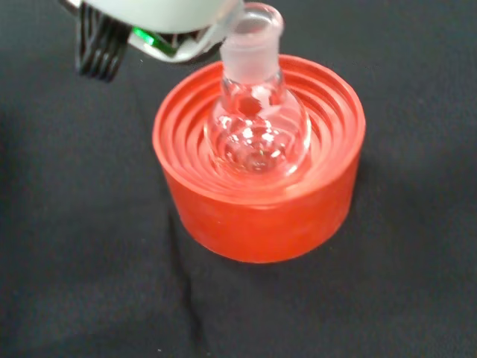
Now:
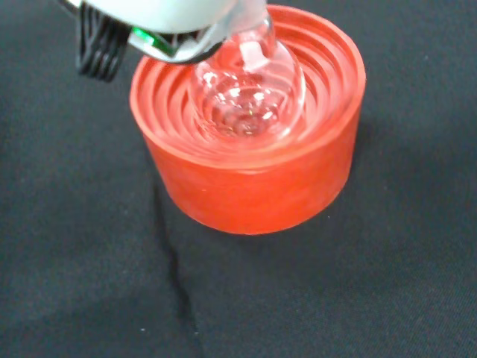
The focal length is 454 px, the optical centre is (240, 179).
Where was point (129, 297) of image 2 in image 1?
[146, 321]
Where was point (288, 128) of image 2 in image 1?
[295, 166]
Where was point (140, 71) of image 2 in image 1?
[162, 110]
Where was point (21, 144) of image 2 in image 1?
[44, 174]
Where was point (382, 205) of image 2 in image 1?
[380, 238]
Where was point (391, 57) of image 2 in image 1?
[388, 99]
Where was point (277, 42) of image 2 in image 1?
[286, 91]
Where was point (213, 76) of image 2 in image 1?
[228, 120]
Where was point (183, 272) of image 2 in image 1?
[196, 297]
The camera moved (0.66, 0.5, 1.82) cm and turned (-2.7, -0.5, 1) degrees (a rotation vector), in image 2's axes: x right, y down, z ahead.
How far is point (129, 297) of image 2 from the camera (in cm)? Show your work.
In image 1: (146, 321)
Lens distortion: small
Corrected for the turn = (146, 321) rotated by (2.7, 0.5, -1) degrees = (154, 299)
Parallax in x = 154 - 129 = 25 px
Pixels from centre = 154 - 240 = -86 px
Depth = (focal length * move right - pixels from centre * move ahead) / parallax = (454 * 0.66 - (-86) * 1.82) / 25 = (299.64 - (-156.52)) / 25 = 456.16 / 25 = 18.2 cm
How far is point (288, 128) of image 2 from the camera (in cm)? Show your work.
In image 1: (295, 166)
Lens distortion: small
Corrected for the turn = (295, 166) rotated by (2.7, 0.5, -1) degrees = (299, 144)
Parallax in y = 144 - 128 = 16 px
Pixels from centre = 144 - 179 = -35 px
Depth = (focal length * move down - pixels from centre * move ahead) / parallax = (454 * 0.5 - (-35) * 1.82) / 16 = (227 - (-63.7)) / 16 = 290.7 / 16 = 18.2 cm
